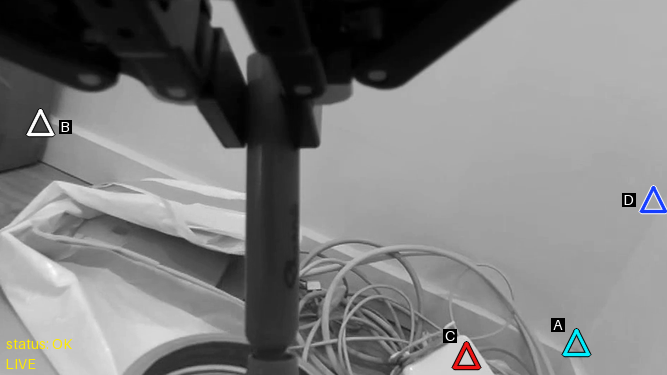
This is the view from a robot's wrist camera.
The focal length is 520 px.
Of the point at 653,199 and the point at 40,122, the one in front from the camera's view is the point at 653,199.
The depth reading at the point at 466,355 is 0.45 metres.
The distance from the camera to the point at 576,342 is 0.56 metres.
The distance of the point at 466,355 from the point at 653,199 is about 0.25 metres.
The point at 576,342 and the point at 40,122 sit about 0.65 metres from each other.
